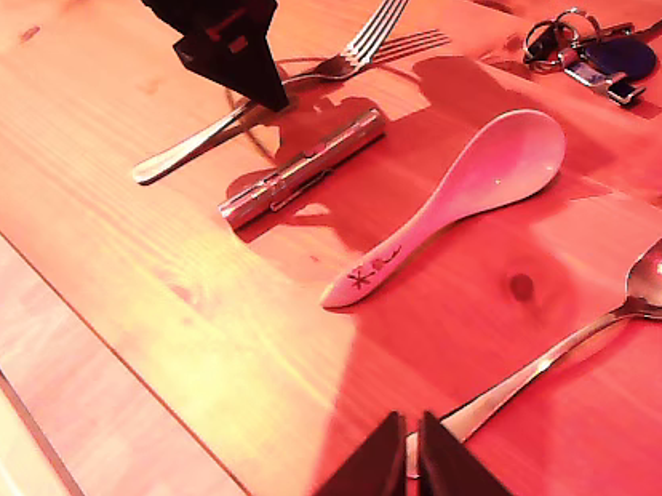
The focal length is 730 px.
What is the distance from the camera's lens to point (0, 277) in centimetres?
156.7

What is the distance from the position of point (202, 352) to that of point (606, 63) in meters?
0.28

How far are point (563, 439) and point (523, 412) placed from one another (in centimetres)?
2.1

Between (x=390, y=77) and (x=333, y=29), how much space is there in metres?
0.08

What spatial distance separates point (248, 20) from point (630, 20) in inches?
9.34

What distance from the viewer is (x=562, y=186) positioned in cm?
38.0

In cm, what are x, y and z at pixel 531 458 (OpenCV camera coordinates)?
(8.3, 8.8, 29.3)

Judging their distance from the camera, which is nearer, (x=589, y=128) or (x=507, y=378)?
(x=507, y=378)

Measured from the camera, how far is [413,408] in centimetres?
32.3

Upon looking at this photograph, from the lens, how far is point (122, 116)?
537mm

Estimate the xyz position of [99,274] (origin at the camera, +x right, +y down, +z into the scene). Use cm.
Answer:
(-13.3, 1.6, 43.8)

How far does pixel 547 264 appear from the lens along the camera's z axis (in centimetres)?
35.2

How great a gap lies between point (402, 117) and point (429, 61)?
0.179 ft

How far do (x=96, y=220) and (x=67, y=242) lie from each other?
0.02m

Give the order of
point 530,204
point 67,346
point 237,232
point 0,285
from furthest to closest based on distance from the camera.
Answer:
point 0,285 → point 67,346 → point 237,232 → point 530,204

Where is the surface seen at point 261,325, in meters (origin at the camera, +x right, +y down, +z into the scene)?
(-0.036, 0.040, 0.379)

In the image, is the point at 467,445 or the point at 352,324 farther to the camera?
the point at 352,324

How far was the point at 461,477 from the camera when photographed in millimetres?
101

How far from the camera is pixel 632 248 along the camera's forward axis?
343 mm

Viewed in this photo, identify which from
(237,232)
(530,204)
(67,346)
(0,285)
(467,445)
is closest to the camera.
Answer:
(467,445)

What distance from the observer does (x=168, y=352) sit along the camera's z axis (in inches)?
15.14

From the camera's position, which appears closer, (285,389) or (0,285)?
(285,389)

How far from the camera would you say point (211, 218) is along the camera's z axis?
442 mm
